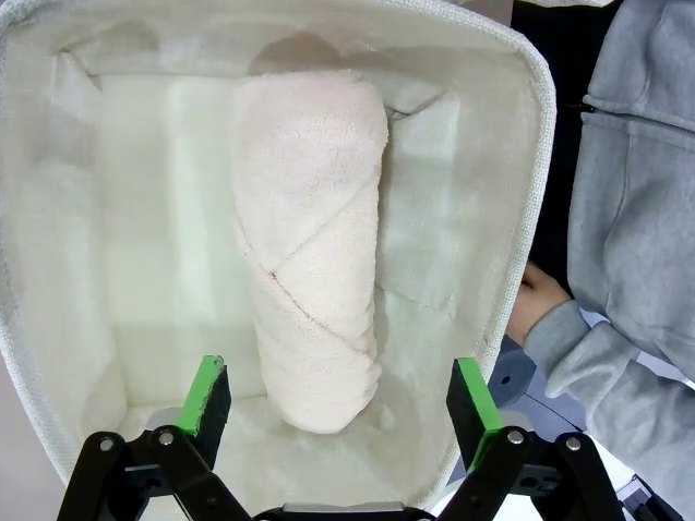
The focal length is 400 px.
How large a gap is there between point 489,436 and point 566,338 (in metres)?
0.304

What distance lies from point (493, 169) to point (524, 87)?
4.3 centimetres

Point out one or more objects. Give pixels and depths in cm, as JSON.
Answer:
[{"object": "pale pink towel", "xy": [312, 240], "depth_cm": 19.3}]

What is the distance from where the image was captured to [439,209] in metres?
0.214

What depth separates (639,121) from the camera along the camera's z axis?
0.783 feet

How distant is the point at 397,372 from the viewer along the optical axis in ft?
0.842

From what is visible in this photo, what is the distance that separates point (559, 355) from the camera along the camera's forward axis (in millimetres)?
344

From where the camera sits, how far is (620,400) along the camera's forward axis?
0.301 m

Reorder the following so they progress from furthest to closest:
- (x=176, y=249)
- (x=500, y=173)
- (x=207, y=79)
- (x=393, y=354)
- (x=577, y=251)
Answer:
(x=577, y=251)
(x=393, y=354)
(x=176, y=249)
(x=207, y=79)
(x=500, y=173)

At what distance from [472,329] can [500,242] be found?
0.158ft

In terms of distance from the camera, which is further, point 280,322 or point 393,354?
point 393,354

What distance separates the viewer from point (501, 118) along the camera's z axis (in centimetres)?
16.3

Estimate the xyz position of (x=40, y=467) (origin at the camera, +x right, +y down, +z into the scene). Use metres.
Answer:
(-0.293, 0.195, 0.257)

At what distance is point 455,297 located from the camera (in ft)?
0.676

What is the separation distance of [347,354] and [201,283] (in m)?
0.105

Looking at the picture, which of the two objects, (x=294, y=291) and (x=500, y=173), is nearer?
(x=500, y=173)

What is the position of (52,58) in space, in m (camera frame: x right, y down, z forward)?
(-0.134, -0.093, 0.127)

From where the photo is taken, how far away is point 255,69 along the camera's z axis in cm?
19.8
